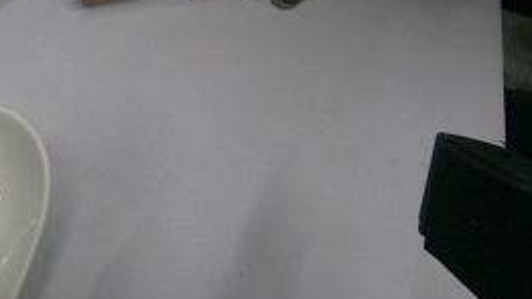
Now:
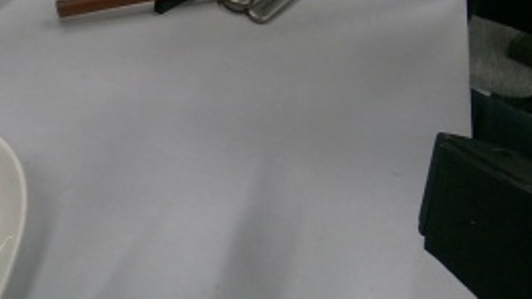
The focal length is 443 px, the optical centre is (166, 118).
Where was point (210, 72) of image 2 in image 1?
[233, 58]
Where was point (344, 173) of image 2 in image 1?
[370, 164]
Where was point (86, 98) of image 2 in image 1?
[108, 83]
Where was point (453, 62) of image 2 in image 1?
[486, 52]
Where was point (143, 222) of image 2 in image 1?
[165, 209]
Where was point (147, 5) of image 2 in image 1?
out of view
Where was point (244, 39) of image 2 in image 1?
[269, 26]
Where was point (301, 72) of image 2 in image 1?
[327, 60]
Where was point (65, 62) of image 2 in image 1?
[87, 45]
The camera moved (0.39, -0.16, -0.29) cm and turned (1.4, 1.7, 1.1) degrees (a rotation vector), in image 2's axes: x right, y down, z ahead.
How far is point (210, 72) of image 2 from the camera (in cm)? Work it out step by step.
Match in image 1: (233, 58)
Lens distortion: small
With the camera's turn undone = (233, 58) rotated by (-1.4, -1.7, -1.1) degrees = (218, 68)
Shift in x = 218 - 210 = 8 px, too small to triangulate
Depth ≈ 21.3 cm
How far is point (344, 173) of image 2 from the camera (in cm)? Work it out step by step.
Match in image 1: (370, 164)
Lens distortion: small
With the camera's turn undone = (370, 164) rotated by (-1.4, -1.7, -1.1) degrees = (356, 171)
Shift in x = 356 - 344 = 12 px
Pixels from centre = 356 - 166 = 190 px
Depth = (focal length × move right - pixels from centre × move ahead) / shift = (443 × 0.39 - 190 × (-0.29)) / 12 = (172.77 - (-55.1)) / 12 = 227.87 / 12 = 19.0 cm
